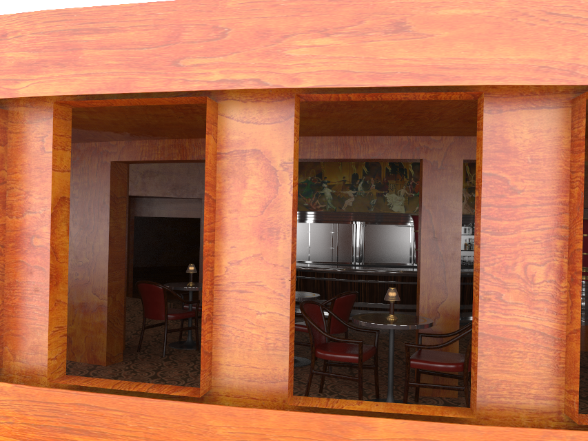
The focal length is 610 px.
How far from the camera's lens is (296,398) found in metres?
2.93

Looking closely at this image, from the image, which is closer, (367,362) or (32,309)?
(32,309)

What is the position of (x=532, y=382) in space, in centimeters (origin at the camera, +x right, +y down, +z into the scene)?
(110, 74, 284)

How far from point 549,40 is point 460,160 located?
2.69m

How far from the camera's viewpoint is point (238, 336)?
3.03 m

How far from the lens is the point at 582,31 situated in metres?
2.63

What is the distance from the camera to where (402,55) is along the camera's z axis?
2.71 m

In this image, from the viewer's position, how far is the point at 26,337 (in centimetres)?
332

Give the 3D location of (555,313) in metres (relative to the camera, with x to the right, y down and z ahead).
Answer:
(1.20, 0.43, 2.83)

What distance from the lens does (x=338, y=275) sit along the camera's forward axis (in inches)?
478

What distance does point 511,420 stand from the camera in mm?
2842

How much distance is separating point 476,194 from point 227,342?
4.58 feet

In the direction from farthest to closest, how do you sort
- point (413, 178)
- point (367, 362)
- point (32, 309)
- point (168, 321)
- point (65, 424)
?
point (413, 178) > point (168, 321) > point (367, 362) > point (32, 309) > point (65, 424)

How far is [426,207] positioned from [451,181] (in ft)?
1.02

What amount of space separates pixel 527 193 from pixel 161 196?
11739mm

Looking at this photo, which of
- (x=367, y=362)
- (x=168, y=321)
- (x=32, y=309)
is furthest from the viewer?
(x=168, y=321)

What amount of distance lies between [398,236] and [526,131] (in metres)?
12.3

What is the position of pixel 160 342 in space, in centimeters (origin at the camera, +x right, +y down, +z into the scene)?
(-162, 148, 737)

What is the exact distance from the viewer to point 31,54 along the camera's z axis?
3072 millimetres

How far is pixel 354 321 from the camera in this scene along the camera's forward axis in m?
4.83

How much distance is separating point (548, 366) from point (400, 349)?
4.58 m

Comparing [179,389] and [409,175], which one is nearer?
[179,389]

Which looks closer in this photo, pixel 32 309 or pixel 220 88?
pixel 220 88
